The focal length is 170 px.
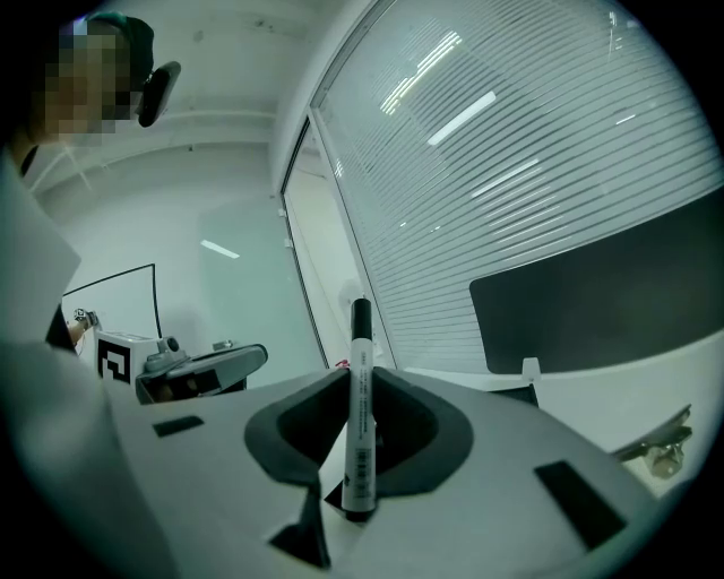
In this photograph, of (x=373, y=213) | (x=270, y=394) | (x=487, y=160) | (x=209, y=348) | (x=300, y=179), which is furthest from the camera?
(x=300, y=179)

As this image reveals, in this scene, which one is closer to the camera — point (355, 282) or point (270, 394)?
point (270, 394)

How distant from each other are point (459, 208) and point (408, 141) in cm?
27.0

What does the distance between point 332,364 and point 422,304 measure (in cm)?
130.8

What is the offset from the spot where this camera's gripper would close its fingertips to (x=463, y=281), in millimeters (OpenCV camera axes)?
(267, -64, 285)

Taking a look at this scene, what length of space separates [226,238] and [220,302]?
1.895ft

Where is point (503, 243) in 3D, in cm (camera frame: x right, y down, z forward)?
(30.9, -9.0, 29.8)

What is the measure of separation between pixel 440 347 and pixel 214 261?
67.68 inches

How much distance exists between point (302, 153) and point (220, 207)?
95.4 cm

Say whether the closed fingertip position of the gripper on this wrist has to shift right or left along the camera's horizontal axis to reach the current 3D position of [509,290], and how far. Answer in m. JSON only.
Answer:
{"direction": "right", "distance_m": 0.310}

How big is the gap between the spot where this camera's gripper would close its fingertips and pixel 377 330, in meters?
0.60

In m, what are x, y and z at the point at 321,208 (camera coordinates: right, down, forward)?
(-0.476, -0.958, 1.992)

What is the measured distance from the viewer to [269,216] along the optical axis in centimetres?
146.0

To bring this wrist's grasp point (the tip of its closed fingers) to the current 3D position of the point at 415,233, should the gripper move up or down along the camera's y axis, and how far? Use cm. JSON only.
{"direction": "up", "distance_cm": 20.7}

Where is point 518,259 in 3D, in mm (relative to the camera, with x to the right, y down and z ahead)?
(331, -54, 279)

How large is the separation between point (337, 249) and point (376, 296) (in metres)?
1.41

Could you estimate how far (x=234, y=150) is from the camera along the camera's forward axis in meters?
1.44

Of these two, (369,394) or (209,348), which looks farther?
(209,348)

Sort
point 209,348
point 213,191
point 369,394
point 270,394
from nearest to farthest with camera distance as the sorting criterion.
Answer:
point 270,394 → point 369,394 → point 209,348 → point 213,191

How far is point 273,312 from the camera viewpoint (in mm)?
1341

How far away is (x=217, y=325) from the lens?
114.7 centimetres

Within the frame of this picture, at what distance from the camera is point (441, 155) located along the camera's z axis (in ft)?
1.17

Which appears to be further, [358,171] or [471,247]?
[358,171]

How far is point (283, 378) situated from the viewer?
125.6 cm

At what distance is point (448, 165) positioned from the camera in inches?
13.82

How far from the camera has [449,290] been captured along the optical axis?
427 millimetres

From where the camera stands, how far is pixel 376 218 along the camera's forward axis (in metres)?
0.60
